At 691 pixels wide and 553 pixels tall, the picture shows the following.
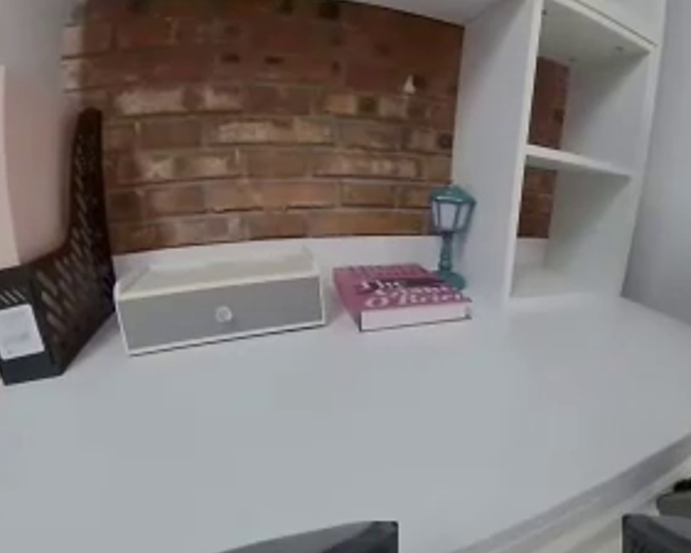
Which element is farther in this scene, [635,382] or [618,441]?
[635,382]

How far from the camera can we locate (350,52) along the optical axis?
2.339 feet

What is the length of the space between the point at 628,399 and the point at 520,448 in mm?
148

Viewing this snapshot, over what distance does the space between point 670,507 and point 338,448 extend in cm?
31.3

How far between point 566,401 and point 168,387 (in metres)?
0.397

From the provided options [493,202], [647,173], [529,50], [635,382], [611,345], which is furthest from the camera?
[647,173]

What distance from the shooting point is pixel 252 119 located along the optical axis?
71.4 cm

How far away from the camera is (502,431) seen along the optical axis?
26.6 centimetres

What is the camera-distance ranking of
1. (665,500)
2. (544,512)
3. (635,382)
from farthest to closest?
(635,382) > (665,500) > (544,512)

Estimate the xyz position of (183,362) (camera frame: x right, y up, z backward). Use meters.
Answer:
(-0.186, -0.090, -0.435)

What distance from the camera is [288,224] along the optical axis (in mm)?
775

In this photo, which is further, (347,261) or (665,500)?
(347,261)

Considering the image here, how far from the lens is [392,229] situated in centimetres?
81.9

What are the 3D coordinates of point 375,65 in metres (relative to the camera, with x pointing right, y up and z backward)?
(0.033, 0.421, -0.726)

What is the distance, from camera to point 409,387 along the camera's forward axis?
0.349 m

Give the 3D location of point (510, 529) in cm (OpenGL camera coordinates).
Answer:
(8.8, -15.6, -17.8)

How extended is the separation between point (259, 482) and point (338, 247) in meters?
0.510

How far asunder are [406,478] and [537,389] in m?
0.171

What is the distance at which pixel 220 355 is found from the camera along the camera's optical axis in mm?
447

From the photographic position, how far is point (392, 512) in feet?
0.682

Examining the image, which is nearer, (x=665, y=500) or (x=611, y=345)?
(x=665, y=500)

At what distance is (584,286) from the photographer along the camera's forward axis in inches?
25.30

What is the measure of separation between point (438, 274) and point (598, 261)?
1.111ft
